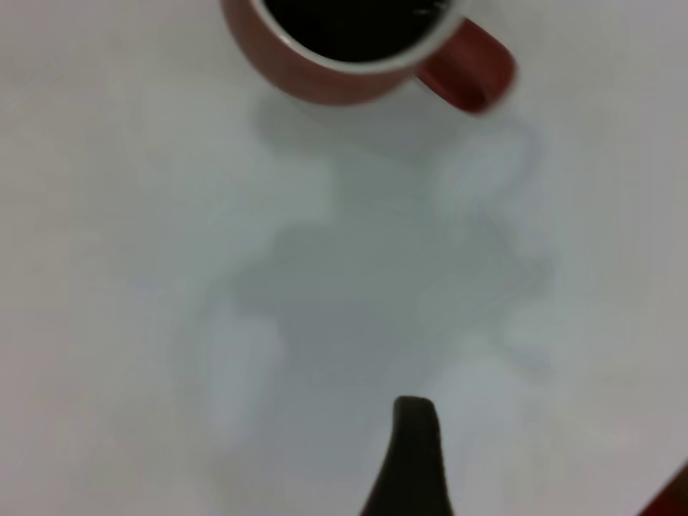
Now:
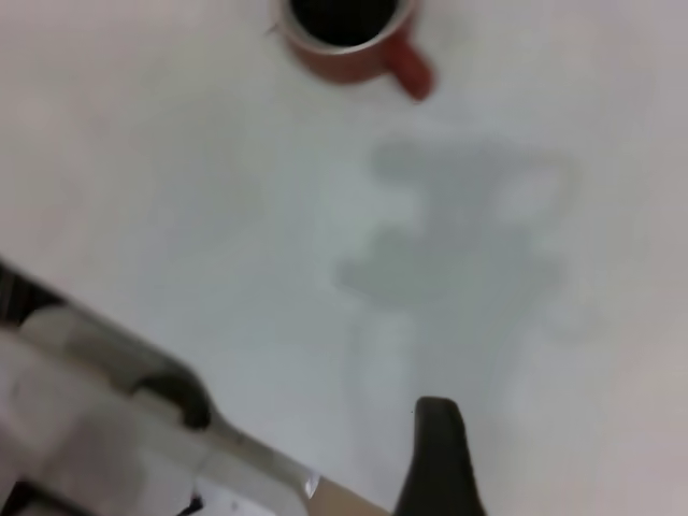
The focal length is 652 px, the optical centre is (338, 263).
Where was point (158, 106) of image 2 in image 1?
out of view
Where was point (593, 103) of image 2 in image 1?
out of view
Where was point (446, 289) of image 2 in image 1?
[126, 225]
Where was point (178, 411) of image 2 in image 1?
out of view
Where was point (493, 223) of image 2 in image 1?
[217, 132]
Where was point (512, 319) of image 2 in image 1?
[223, 288]
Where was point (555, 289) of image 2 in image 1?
[294, 253]
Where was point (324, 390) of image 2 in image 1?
out of view
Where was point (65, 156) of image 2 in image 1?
out of view
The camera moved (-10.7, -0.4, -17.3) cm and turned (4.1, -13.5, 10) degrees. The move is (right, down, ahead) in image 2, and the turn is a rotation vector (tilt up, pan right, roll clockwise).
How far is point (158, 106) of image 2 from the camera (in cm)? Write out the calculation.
Match in image 1: out of view, so can't triangulate
Estimated depth: about 49.3 cm
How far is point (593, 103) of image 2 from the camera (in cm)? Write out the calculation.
Match in image 1: out of view, so can't triangulate
Estimated depth: about 47.2 cm
